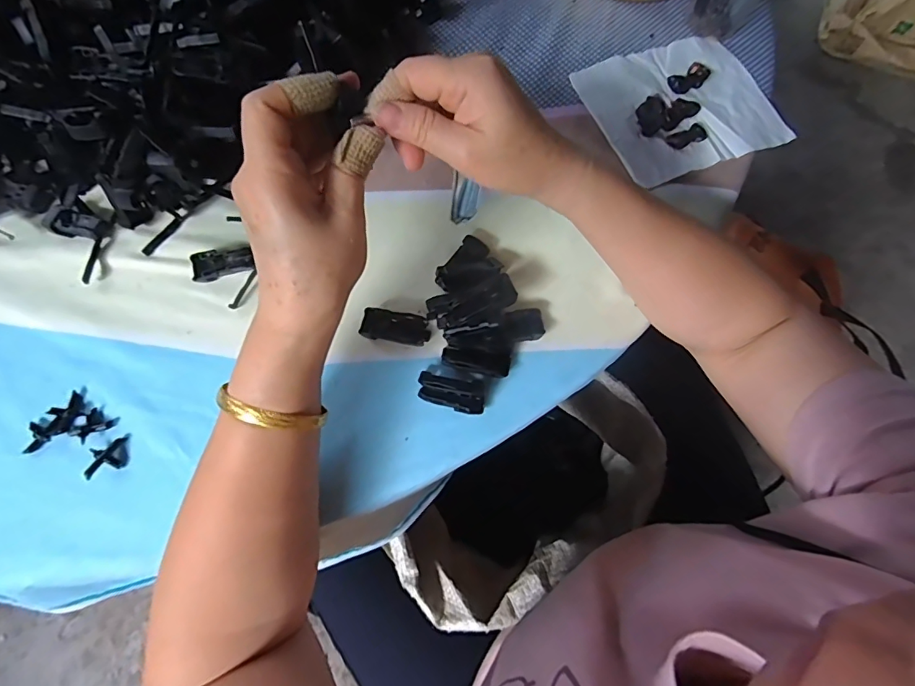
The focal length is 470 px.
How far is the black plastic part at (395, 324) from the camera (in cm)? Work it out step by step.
Endpoints: (361, 321), (431, 333)
Real size ~ 5.1 cm
Size in pixels = sqrt((431 - 361)**2 + (333 - 321)**2) = 71 px
Distance = focal length * real size / size in pixels = 470 * 5.1 / 71 = 33.8 cm
